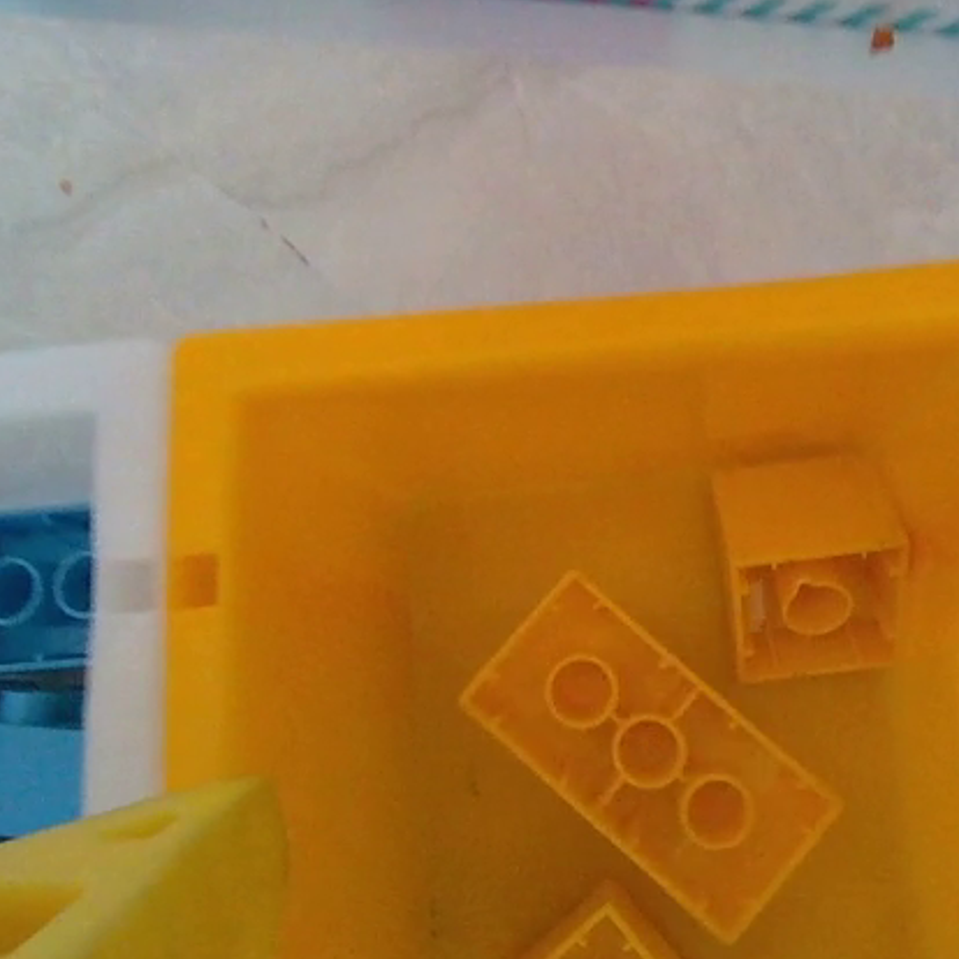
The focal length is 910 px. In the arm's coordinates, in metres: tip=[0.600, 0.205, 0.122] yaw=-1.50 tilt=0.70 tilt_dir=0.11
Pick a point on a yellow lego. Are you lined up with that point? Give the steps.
Yellow lego: pixel (591, 703)
Going straight down, the gripper lands at: (644, 777)
Offset right in the picture ≈ -0.009 m
Offset up in the picture ≈ 0.013 m
Picture right, in the arm's axes = (cos(yaw), sin(yaw)) = (cos(-1.50), sin(-1.50)) = (0.071, -0.997)
Picture up, in the arm's axes = (-sin(yaw), cos(yaw)) = (0.997, 0.071)
Move = offset right × picture right + offset up × picture up = -0.009 × (0.071, -0.997) + 0.013 × (0.997, 0.071) = (0.012, 0.010) m
Target = tip + move = (0.600, 0.205) + (0.012, 0.010) = (0.612, 0.215) m
Length of the move = √(0.012² + 0.010²) = 0.016 m
Lined up (within 0.02 m)? 0.016 < 0.02, so yes
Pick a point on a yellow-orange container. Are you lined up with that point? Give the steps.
Yellow-orange container: pixel (390, 482)
Going straight down, the gripper lands at: (644, 777)
Offset right in the picture ≈ -0.045 m
Offset up in the picture ≈ 0.051 m
Picture right, in the arm's axes = (cos(yaw), sin(yaw)) = (cos(-1.50), sin(-1.50)) = (0.071, -0.997)
Picture up, in the arm's axes = (-sin(yaw), cos(yaw)) = (0.997, 0.071)
Move = offset right × picture right + offset up × picture up = -0.045 × (0.071, -0.997) + 0.051 × (0.997, 0.071) = (0.048, 0.048) m
Target = tip + move = (0.600, 0.205) + (0.048, 0.048) = (0.648, 0.253) m
Length of the move = √(0.048² + 0.048²) = 0.068 m
Lined up (within 0.02 m)? 0.068 ≥ 0.02, so no
